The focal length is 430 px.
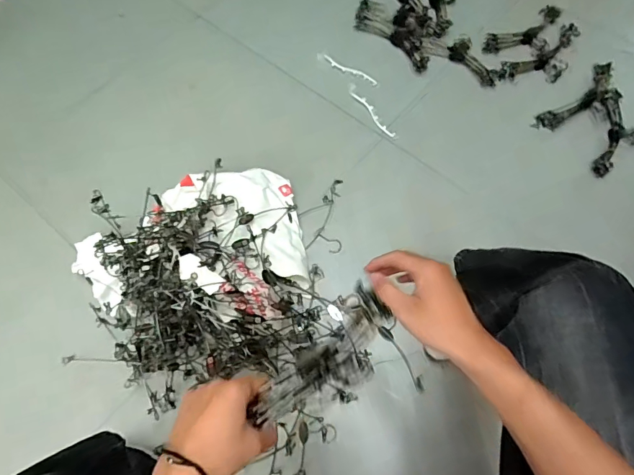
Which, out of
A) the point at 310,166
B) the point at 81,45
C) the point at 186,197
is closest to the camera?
the point at 186,197

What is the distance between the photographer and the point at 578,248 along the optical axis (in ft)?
3.799

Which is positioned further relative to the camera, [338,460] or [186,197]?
[186,197]

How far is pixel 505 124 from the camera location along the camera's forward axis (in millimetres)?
1234

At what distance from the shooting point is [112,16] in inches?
64.75

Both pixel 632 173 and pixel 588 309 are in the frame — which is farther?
pixel 632 173

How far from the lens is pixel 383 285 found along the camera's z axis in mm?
463

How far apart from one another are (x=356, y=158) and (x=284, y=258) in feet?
1.158

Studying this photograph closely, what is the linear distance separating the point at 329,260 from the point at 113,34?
4.375 ft

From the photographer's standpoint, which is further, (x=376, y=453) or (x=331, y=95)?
(x=331, y=95)

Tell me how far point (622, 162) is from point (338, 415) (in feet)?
3.066

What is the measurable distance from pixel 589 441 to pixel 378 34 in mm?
1253

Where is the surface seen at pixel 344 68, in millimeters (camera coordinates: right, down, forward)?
(84, -510, 1297)

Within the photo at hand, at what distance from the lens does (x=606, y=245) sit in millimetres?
1108

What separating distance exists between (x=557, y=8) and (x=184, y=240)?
1.327m

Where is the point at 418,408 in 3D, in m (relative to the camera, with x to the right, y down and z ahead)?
(0.216, 0.362, 0.910)

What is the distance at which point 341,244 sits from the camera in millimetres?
1074

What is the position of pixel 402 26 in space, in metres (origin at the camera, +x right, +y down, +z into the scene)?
(0.262, -0.650, 1.320)

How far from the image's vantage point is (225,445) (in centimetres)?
42.0

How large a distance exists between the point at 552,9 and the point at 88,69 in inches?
65.59

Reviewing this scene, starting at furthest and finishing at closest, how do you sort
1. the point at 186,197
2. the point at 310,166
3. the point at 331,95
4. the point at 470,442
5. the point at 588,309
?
the point at 331,95 → the point at 310,166 → the point at 186,197 → the point at 470,442 → the point at 588,309

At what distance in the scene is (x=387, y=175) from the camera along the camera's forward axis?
3.716 ft

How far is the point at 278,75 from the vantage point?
4.309 ft
